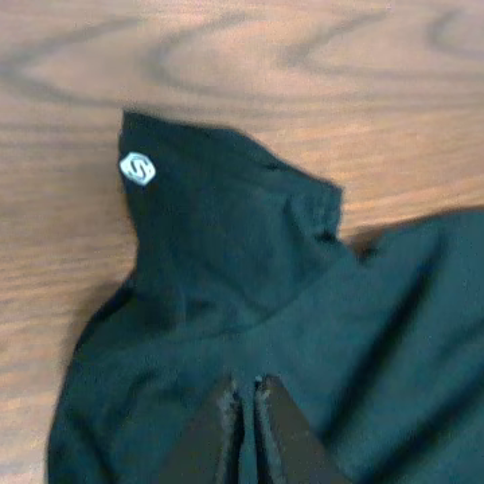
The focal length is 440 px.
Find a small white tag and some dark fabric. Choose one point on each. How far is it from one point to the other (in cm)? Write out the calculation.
Small white tag: at (135, 166), depth ≈ 26.7 cm
Dark fabric: at (467, 348), depth ≈ 29.4 cm
Offset in the image plane ≈ 24.8 cm
Depth offset = 29.4 - 26.7 = 2.7 cm
Total distance = √(offset in the image plane² + depth offset²) = √(24.8² + 2.7²) = 24.9 cm
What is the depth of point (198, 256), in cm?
26.2
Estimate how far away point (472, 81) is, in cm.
36.7
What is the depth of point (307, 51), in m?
0.330
